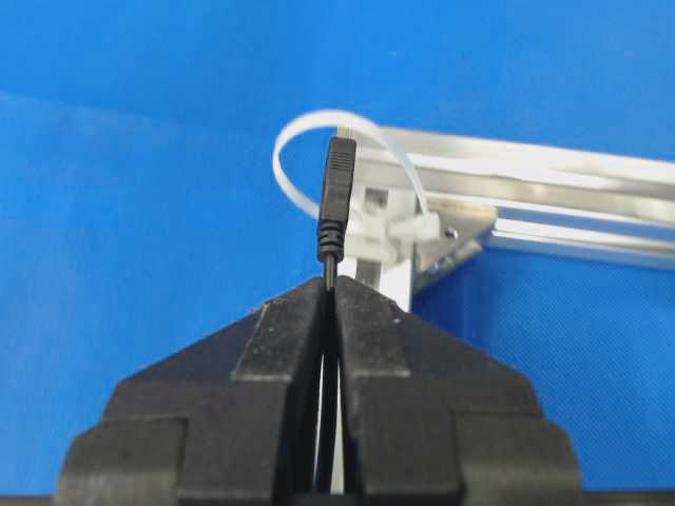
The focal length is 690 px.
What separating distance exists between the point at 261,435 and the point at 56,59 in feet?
0.88

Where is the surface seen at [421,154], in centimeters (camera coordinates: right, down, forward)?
(3.2, -3.9, 24.5)

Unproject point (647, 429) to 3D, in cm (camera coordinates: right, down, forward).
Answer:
(10.4, 5.5, 22.6)

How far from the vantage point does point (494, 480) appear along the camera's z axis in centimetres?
7.7

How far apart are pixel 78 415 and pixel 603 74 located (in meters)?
0.27

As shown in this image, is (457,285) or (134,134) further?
(134,134)

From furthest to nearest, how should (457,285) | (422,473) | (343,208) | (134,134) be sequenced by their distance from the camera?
(134,134) → (457,285) → (343,208) → (422,473)

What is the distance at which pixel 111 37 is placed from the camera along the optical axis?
1.019ft

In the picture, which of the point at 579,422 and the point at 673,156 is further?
the point at 673,156

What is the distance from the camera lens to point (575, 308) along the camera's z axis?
0.814 feet

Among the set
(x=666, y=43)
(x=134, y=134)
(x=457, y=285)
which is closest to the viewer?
(x=457, y=285)

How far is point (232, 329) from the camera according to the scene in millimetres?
116

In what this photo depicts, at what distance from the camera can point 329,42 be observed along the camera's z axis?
31.7 cm

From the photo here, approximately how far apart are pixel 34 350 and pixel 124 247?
0.158ft

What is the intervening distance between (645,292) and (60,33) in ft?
0.89

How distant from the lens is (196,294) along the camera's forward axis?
244mm

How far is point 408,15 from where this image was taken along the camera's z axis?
33.0 cm

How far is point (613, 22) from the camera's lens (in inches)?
13.21

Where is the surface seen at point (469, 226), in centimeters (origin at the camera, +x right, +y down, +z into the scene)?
(4.7, -1.2, 23.5)

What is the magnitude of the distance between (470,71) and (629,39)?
0.277ft

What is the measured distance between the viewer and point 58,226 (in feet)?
0.84

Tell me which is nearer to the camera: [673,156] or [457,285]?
[457,285]

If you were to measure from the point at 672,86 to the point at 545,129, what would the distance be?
7.0 centimetres
